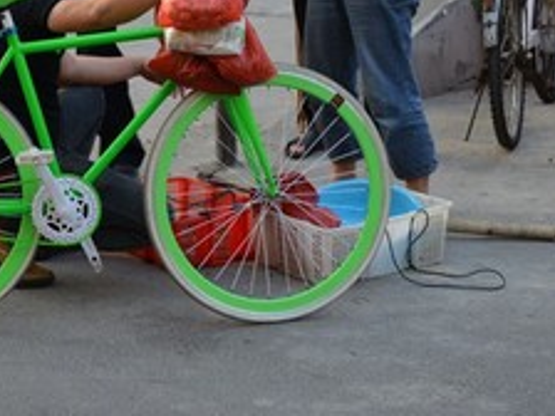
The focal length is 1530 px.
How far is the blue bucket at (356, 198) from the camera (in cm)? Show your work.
Opposite edges: (318, 188), (422, 204)
True size ~ 33.6 cm
Size in pixels = sqrt((422 - 318)**2 + (204 - 188)**2) = 105 px
Distance = focal length * true size / size in pixels = 1530 * 33.6 / 105 = 489.6 cm
